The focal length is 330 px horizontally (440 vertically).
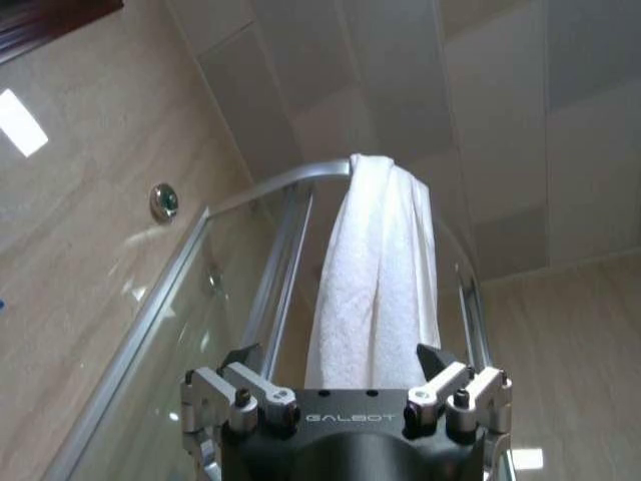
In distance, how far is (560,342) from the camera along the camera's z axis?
125.5cm

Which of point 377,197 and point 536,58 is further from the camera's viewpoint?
point 536,58

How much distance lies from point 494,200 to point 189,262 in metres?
1.190

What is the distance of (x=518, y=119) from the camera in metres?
1.174

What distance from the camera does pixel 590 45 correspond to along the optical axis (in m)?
1.032

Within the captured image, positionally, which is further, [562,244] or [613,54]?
[562,244]

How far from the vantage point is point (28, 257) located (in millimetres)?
682

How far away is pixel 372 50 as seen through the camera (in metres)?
1.145

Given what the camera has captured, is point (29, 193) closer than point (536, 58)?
Yes

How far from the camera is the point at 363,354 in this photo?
535 millimetres

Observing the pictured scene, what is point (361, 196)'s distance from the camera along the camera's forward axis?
0.794 meters

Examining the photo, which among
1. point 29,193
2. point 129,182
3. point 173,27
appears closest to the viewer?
point 29,193

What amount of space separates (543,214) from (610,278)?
327 millimetres

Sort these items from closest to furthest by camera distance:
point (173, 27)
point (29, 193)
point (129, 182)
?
point (29, 193) < point (129, 182) < point (173, 27)

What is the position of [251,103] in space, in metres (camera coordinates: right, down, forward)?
(-0.292, -0.432, 1.322)

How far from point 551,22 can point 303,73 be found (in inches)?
32.19

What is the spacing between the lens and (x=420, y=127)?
4.096ft

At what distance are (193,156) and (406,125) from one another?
2.637 feet

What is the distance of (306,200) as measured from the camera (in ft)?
3.250

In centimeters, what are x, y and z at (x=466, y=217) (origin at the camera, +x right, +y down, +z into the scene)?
(61.6, -9.0, 140.9)

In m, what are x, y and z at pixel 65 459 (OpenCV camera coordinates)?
(-0.524, 0.325, 0.656)

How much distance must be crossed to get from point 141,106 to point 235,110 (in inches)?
15.61

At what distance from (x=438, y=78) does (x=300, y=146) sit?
0.566m
